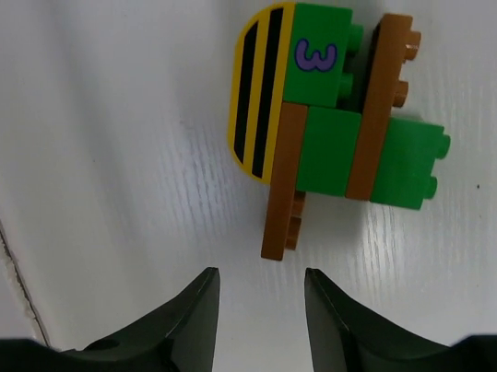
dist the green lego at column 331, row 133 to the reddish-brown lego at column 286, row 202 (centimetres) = 3.0
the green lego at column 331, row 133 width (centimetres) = 1.8
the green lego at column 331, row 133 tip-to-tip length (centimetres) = 3.0
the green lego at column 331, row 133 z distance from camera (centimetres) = 12.8
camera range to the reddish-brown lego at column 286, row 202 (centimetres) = 13.9
